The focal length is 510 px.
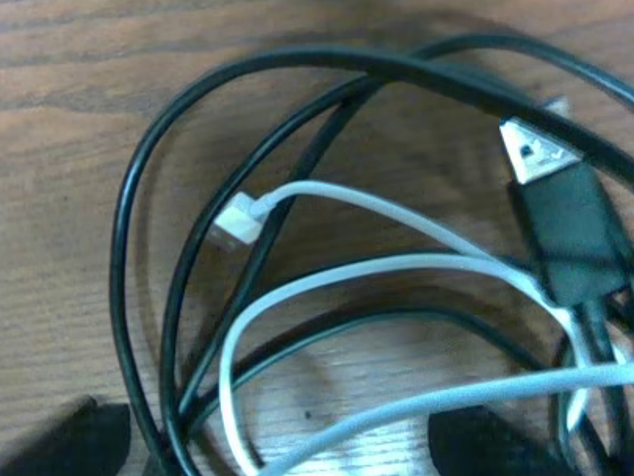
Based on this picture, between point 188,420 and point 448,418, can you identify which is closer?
point 448,418

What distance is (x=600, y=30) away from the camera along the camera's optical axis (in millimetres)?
167

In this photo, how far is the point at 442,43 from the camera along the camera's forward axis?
6.52 inches

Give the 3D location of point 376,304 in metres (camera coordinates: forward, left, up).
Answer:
(0.161, -0.018, -0.021)

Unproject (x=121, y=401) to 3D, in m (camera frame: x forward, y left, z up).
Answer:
(0.161, 0.064, -0.054)

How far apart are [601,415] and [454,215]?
0.241 feet

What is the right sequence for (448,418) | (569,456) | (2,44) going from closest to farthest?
(448,418), (569,456), (2,44)

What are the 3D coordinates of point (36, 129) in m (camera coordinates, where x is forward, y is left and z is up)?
(0.168, 0.097, 0.038)

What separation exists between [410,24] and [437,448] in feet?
0.427

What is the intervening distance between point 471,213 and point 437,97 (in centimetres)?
3.9

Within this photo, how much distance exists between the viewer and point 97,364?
0.530 feet

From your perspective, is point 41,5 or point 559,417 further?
point 41,5

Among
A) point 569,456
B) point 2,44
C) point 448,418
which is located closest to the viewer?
point 448,418

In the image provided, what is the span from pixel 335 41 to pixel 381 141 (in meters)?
0.037

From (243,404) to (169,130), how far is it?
9.3 centimetres

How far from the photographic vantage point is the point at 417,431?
15.8cm

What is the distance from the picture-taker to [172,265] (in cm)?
16.4

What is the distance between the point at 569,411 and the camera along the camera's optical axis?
15.1 cm

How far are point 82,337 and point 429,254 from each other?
0.116 meters

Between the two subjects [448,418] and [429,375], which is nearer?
[448,418]

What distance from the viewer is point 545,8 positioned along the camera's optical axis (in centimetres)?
16.8

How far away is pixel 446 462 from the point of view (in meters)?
0.095

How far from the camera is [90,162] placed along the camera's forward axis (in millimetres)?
167
